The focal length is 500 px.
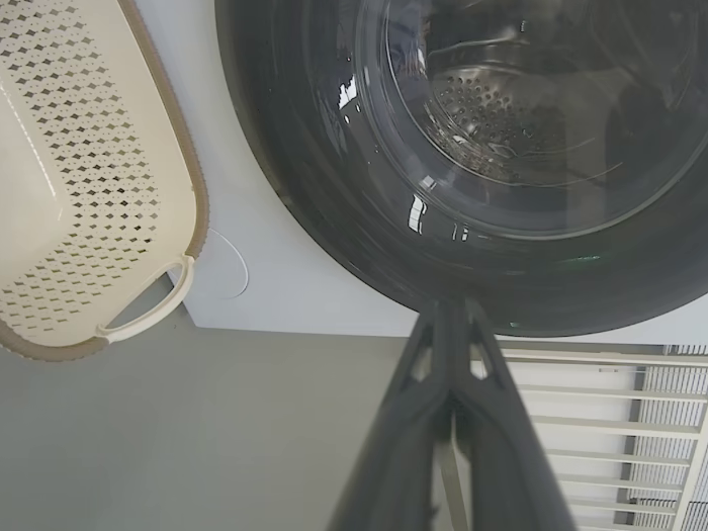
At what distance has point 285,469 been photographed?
0.931 meters

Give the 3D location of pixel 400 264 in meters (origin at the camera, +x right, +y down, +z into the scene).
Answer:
(0.042, 0.000, 0.458)

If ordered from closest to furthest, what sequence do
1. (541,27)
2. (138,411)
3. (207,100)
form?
(541,27) < (207,100) < (138,411)

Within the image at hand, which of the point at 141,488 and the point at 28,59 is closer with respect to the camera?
the point at 28,59

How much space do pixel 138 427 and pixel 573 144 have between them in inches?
22.00

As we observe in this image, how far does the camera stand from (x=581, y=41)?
34.8 centimetres

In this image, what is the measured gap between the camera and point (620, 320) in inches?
15.96

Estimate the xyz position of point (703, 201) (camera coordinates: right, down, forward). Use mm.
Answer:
(274, -48, 344)

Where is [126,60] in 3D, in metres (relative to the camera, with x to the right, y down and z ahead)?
(-0.191, -0.175, 0.455)

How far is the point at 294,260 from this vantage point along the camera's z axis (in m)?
0.562

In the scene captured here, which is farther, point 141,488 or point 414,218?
point 141,488

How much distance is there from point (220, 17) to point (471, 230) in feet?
0.857

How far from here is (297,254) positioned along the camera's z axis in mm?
555

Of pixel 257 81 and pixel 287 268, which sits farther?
pixel 287 268

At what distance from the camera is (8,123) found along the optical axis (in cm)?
49.1

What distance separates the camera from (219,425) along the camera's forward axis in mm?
764

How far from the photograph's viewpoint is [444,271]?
0.453m

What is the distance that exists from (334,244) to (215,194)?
151 mm

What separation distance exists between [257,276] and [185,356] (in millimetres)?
179

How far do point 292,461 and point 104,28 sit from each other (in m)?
0.749

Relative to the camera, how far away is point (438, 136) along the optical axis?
1.430 ft

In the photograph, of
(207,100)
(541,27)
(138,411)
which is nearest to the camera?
(541,27)

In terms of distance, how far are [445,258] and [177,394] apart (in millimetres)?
409
